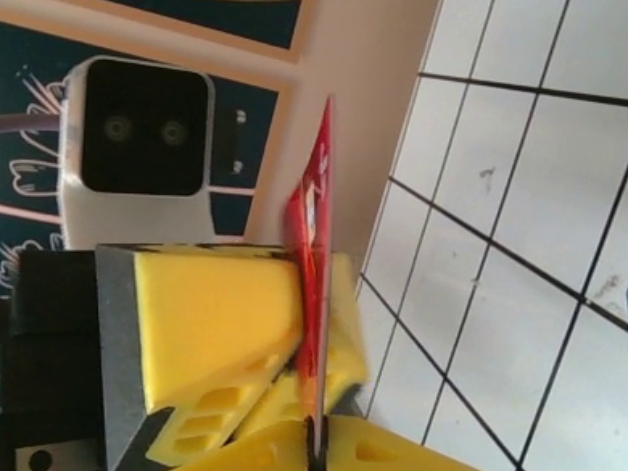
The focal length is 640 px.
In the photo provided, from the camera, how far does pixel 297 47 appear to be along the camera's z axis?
64.0 centimetres

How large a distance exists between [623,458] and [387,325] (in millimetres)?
285

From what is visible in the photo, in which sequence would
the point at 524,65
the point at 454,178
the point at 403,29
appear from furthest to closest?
the point at 403,29
the point at 454,178
the point at 524,65

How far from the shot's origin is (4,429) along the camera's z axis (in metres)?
0.171

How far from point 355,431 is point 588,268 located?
27.8 cm

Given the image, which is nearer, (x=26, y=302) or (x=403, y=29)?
(x=26, y=302)

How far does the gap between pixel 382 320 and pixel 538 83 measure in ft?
0.829

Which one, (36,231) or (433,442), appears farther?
(36,231)

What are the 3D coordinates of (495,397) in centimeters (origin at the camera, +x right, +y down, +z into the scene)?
(10.9, 9.7, 38.4)

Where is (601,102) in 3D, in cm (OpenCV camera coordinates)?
(15.4, -7.1, 34.1)

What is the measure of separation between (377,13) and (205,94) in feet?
1.595

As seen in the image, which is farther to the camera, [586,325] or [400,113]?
[400,113]

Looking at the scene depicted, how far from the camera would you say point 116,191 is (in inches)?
7.72

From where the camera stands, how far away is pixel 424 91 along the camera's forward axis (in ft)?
1.881

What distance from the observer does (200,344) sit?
0.119 metres

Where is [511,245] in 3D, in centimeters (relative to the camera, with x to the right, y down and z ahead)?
(12.3, 0.6, 39.7)

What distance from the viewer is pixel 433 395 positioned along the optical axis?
455 millimetres

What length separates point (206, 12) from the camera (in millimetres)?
616

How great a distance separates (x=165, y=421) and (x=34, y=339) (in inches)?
2.81

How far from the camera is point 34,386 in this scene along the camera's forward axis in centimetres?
17.5

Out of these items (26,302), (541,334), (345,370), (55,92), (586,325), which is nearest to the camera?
(345,370)

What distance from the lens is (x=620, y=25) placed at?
0.336 m
